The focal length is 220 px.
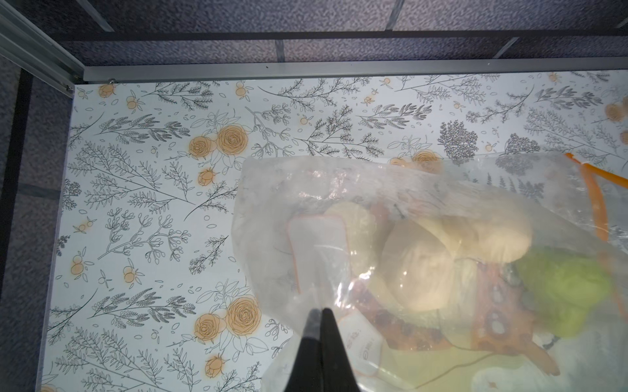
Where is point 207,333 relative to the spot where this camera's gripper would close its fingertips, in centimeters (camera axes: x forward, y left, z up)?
(15.4, 12.5, -9.6)

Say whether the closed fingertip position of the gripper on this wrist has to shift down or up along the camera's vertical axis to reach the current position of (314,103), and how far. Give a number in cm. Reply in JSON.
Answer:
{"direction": "up", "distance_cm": 16.9}

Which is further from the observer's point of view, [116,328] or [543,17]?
[543,17]

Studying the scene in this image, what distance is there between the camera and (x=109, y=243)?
10.16 inches

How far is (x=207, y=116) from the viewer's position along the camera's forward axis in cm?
29.3

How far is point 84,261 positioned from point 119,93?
200 mm

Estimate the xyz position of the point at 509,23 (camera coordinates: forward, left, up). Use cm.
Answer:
(31.1, -27.0, 22.7)

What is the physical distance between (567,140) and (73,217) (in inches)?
26.39

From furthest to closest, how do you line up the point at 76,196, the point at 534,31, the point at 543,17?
1. the point at 534,31
2. the point at 543,17
3. the point at 76,196

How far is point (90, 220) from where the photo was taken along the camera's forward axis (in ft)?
0.856

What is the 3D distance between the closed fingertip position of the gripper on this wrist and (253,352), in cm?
20.7

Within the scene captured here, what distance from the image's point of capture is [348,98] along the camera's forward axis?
0.314m

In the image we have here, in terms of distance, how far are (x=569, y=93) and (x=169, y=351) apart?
2.107 feet

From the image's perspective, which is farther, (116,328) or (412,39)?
(412,39)

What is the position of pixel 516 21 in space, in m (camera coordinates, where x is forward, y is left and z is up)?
(0.309, -0.279, 0.228)

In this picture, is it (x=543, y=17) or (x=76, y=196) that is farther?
(x=543, y=17)

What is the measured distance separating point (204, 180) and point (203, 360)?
0.193 m

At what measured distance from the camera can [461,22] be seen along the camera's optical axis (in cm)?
30.2

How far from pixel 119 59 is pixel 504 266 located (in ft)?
1.814

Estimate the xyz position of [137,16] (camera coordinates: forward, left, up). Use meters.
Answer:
(0.256, 0.209, 0.194)

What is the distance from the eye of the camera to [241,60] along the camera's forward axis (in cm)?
32.9

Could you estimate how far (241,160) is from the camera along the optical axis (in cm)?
28.6

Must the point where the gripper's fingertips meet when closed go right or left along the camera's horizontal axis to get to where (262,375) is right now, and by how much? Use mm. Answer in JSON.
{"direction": "left", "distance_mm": 61}

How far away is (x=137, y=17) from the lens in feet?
0.848

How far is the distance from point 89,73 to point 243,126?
235 mm

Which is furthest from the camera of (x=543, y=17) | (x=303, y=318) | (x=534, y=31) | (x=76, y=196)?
(x=534, y=31)

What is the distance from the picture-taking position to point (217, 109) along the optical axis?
296 millimetres
